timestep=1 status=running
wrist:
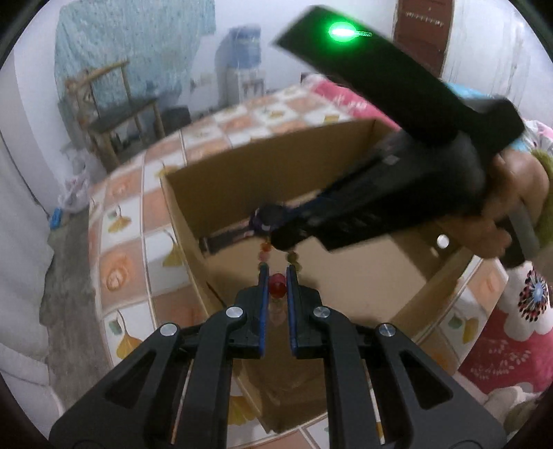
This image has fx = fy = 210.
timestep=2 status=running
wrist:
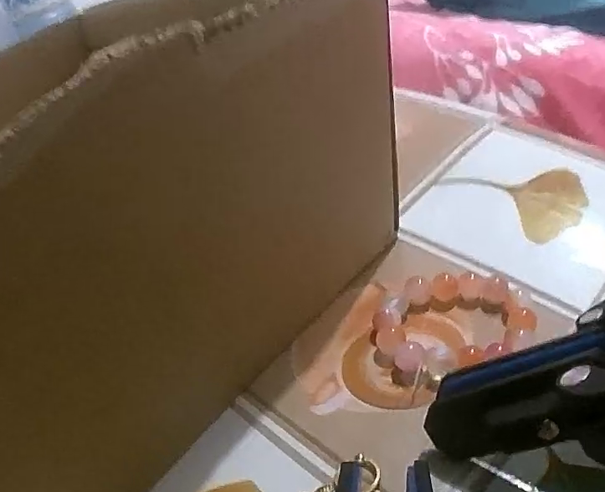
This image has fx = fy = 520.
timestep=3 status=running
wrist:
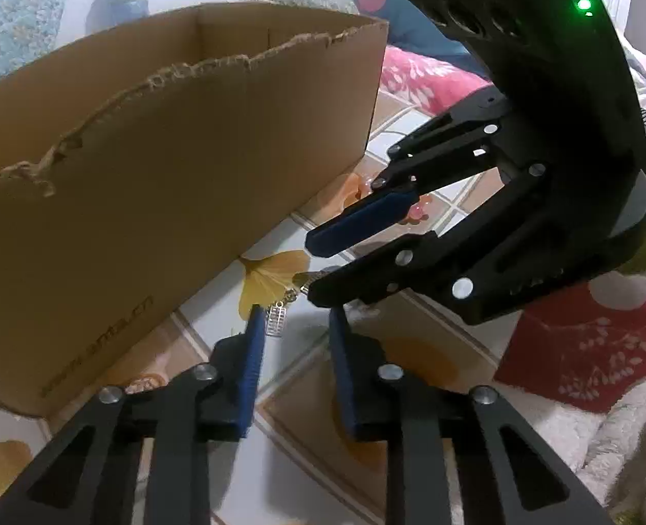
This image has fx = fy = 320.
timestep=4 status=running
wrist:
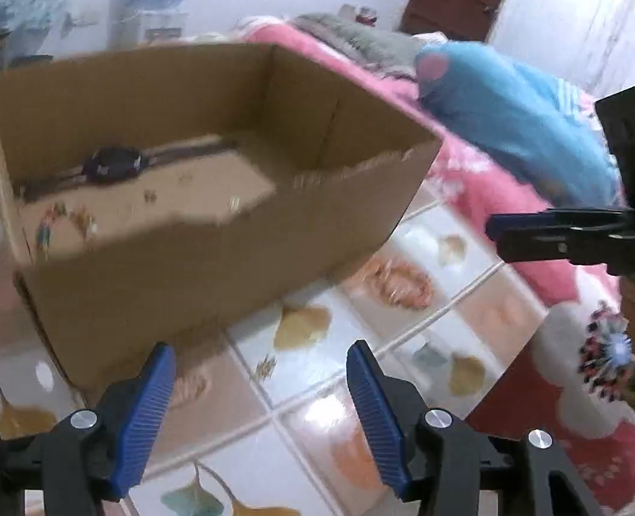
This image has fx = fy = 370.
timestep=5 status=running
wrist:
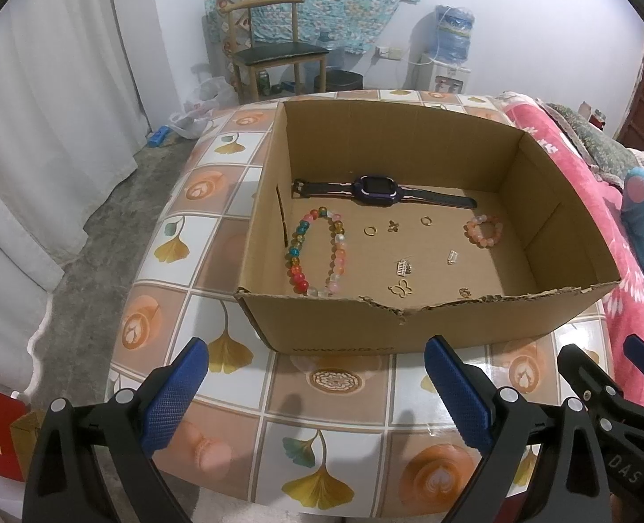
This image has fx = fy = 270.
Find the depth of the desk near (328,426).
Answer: 7.1 inches or so.
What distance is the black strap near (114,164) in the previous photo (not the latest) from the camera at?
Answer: Roughly 10.8 inches.
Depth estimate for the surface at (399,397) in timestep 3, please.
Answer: The depth is 2.9 inches.
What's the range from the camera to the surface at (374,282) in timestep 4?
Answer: Approximately 11.8 inches.
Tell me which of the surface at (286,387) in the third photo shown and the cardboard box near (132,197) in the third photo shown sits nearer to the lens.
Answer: I'd say the cardboard box near (132,197) in the third photo shown.
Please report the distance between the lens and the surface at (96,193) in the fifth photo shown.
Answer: 36.7 inches or so.
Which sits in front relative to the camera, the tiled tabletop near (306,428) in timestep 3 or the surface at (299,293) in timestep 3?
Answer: The tiled tabletop near (306,428) in timestep 3 is closer.
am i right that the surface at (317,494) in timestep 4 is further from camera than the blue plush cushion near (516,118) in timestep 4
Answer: No.
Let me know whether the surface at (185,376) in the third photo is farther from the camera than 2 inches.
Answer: Yes.
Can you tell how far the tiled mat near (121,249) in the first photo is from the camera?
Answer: It's about 9.8 inches away.
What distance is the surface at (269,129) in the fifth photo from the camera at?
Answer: 16.2 inches or so.
